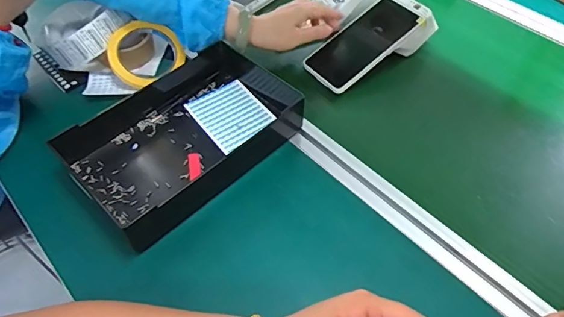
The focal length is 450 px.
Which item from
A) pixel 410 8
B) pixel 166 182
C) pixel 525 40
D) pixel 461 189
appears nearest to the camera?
pixel 166 182

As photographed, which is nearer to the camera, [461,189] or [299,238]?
[299,238]

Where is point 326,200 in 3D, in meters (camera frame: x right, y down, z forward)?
(0.050, 0.048, 0.512)

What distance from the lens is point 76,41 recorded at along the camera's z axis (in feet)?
1.961

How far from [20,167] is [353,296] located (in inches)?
17.49

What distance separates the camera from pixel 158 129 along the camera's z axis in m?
0.579

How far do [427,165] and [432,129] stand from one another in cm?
7.4

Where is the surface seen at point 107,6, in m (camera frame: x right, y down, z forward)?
(-0.234, -0.204, 0.605)

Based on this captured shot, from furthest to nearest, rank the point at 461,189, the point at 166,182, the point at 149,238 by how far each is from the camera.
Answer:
the point at 461,189 → the point at 166,182 → the point at 149,238

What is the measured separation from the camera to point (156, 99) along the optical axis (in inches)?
22.95

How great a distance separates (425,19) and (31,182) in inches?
22.16

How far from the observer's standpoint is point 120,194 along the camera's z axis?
0.509 meters

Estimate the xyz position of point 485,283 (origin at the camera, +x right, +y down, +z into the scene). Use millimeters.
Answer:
(199, 123, 443)

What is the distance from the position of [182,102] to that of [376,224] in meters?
0.294

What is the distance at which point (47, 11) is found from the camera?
65.3 centimetres

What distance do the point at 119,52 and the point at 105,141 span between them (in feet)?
0.479

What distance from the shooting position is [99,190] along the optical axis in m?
0.513

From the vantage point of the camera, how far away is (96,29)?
60.7 centimetres

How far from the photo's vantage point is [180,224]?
0.493 metres

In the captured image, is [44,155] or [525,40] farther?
[525,40]

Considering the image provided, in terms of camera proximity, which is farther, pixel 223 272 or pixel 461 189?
pixel 461 189

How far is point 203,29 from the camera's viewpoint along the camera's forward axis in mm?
606

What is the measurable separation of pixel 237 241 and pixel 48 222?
8.70 inches
